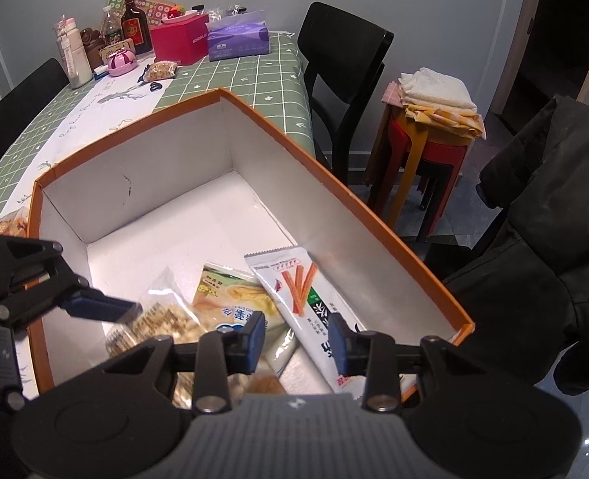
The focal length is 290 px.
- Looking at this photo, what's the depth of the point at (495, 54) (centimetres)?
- 79.3 cm
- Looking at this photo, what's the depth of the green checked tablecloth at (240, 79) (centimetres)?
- 52.3 cm
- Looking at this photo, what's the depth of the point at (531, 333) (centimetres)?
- 32.9 cm
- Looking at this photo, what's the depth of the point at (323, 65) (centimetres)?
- 61.7 cm
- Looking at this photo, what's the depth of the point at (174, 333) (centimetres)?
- 15.3 cm
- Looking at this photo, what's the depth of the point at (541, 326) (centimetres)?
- 31.0 cm
